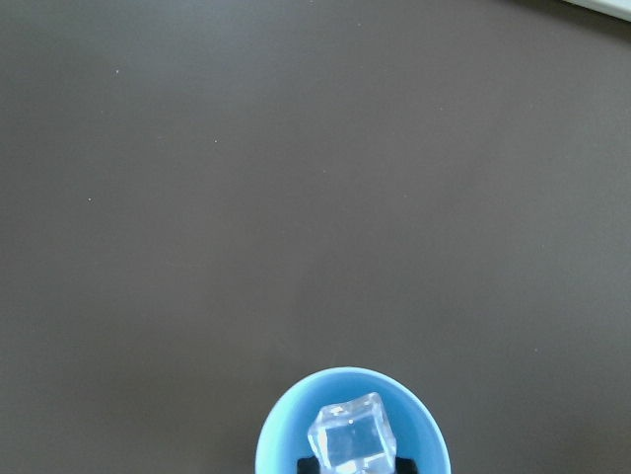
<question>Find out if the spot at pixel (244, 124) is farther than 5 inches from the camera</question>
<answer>yes</answer>
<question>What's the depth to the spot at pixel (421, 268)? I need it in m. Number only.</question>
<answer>0.280</answer>
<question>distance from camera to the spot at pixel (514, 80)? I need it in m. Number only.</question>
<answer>0.308</answer>
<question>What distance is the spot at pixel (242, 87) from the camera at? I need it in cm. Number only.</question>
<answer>33.8</answer>
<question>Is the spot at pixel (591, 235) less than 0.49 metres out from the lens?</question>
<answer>yes</answer>
